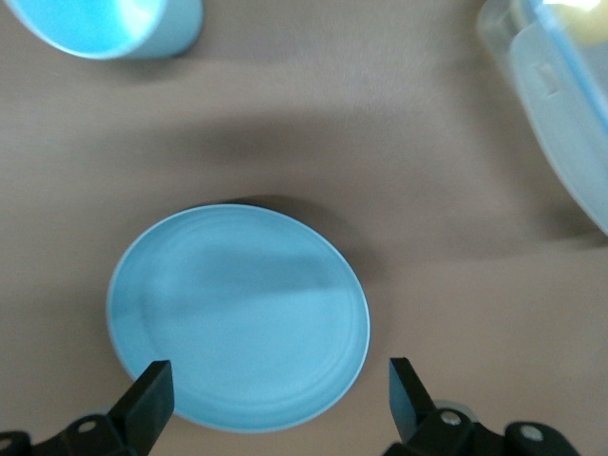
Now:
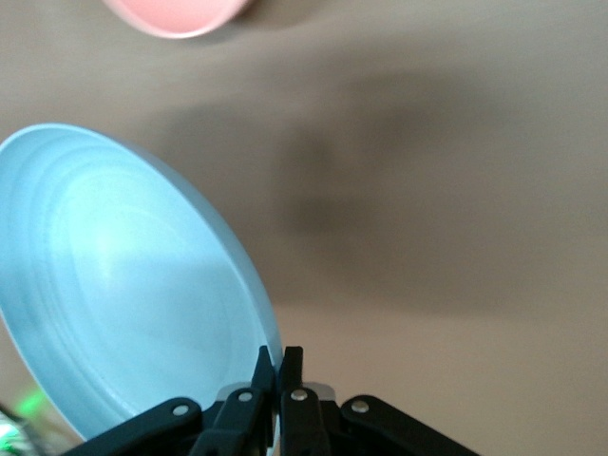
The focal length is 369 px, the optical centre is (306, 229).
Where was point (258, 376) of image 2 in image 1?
on the gripper
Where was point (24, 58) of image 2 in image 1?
out of view
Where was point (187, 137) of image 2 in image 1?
out of view
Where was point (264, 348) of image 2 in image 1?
on the gripper
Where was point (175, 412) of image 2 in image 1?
on the gripper
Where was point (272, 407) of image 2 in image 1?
on the gripper
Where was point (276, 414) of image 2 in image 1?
on the gripper
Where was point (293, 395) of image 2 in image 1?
on the gripper
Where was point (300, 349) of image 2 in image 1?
on the gripper
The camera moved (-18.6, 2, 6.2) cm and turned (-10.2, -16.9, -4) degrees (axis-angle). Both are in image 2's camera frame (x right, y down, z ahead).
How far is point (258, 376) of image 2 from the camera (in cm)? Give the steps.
Same point in image 1: it moves with the camera, so can't triangulate
Estimated depth: about 13.2 cm
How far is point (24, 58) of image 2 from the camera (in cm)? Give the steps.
Same point in image 1: out of view, so can't triangulate
Estimated depth: about 36.0 cm
